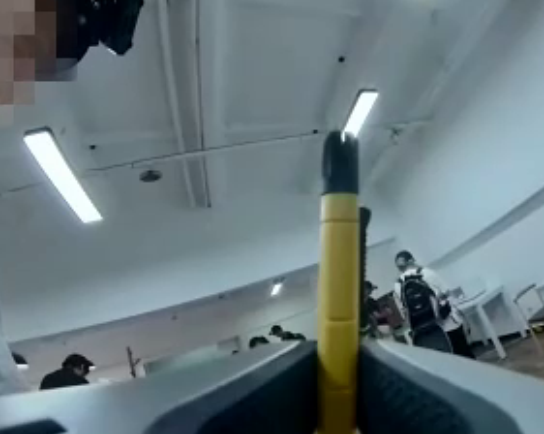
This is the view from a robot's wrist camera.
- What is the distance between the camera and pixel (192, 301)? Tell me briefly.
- Pixel (192, 301) is at a depth of 337.0 cm.
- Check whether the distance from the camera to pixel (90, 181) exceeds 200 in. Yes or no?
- No
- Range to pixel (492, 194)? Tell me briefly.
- Pixel (492, 194) has a depth from the camera of 249.0 cm.
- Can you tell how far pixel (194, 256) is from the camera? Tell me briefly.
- Pixel (194, 256) has a depth from the camera of 357.9 cm.
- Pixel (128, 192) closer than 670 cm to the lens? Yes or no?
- Yes
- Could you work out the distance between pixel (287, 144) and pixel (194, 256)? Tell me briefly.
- The distance from pixel (287, 144) to pixel (194, 256) is 173.9 cm.
